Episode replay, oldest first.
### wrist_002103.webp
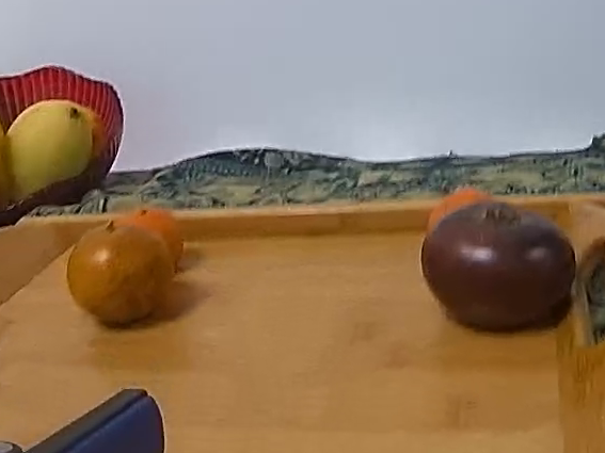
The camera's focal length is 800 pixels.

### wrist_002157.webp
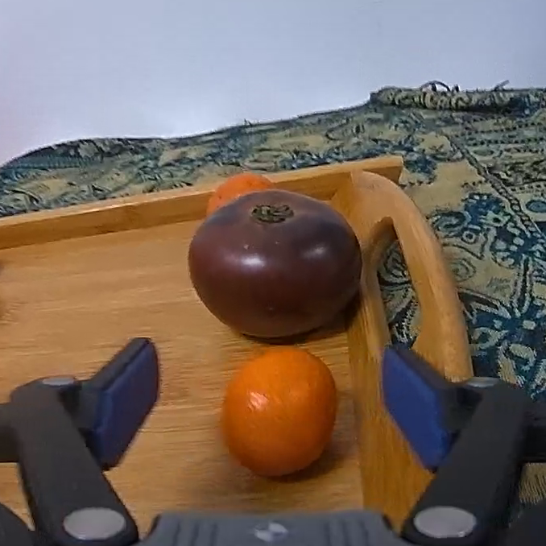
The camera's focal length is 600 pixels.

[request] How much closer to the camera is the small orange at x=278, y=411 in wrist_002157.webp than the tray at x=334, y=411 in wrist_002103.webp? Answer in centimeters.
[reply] 14 cm
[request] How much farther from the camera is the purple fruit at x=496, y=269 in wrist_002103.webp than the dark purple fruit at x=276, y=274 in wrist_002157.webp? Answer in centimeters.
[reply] 11 cm
